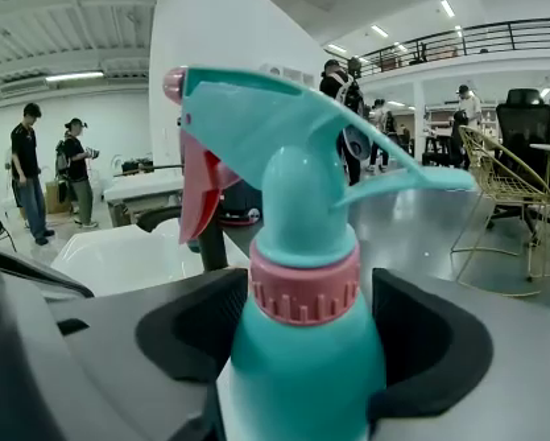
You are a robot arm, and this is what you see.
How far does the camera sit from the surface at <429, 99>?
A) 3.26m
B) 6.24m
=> A
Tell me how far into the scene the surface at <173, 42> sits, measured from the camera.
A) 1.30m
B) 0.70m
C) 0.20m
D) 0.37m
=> A
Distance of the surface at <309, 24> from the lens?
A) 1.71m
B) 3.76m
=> B
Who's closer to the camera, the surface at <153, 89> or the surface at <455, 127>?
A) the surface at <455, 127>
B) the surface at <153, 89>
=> B
